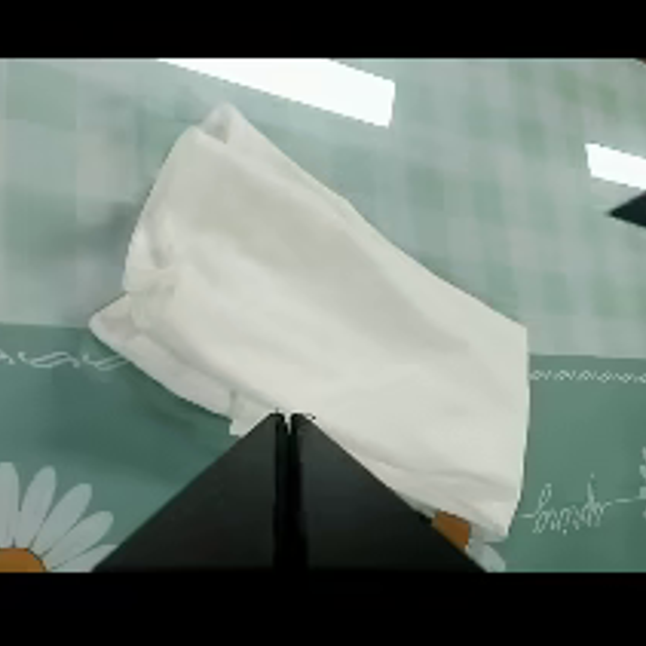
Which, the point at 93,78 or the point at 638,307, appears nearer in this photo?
the point at 93,78

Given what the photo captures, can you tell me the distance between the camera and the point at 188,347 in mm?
432

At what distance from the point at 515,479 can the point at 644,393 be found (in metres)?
0.26

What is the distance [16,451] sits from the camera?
367mm

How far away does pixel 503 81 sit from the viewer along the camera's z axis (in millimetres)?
704

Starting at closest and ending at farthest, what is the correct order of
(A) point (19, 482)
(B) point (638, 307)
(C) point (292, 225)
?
(A) point (19, 482) → (C) point (292, 225) → (B) point (638, 307)

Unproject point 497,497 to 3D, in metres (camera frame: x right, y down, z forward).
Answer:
(0.127, 0.127, 0.540)

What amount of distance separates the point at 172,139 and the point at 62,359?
163 mm

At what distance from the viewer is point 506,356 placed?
0.57m

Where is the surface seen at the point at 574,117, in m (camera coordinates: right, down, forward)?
(0.258, -0.212, 0.767)

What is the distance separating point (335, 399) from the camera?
475mm

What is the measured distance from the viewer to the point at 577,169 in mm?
748

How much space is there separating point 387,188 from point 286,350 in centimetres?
18.0

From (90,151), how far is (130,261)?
0.229ft

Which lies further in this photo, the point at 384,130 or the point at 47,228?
the point at 384,130

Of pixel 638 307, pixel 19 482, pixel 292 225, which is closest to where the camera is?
pixel 19 482

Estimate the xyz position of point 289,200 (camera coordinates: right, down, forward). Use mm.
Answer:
(-24, -86, 514)

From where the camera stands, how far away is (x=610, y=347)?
0.71 m

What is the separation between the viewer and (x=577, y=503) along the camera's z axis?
627 mm

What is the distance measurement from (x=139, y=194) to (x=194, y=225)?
0.128 feet

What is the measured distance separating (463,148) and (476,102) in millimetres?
56

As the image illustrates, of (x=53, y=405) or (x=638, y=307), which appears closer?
(x=53, y=405)

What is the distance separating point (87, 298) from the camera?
0.41 m
